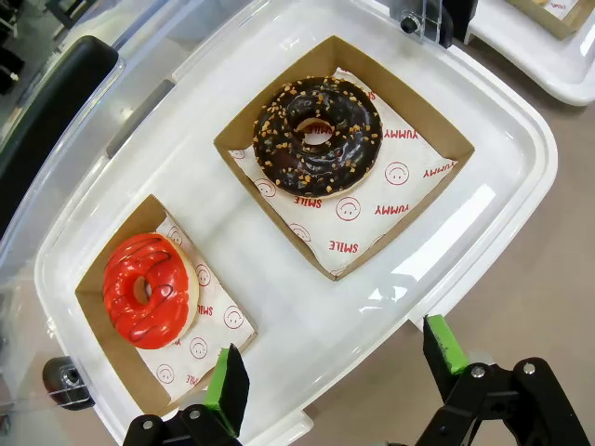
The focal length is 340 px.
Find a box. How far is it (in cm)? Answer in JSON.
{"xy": [333, 53], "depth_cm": 25.4}
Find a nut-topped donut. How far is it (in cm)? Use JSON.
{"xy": [307, 169], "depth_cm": 23.1}
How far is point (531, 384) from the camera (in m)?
0.081
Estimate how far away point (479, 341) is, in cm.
22.0
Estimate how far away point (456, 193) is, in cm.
22.9
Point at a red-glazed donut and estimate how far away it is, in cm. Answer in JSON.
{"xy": [178, 285], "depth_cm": 23.0}
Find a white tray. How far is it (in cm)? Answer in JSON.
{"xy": [319, 324], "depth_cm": 22.5}
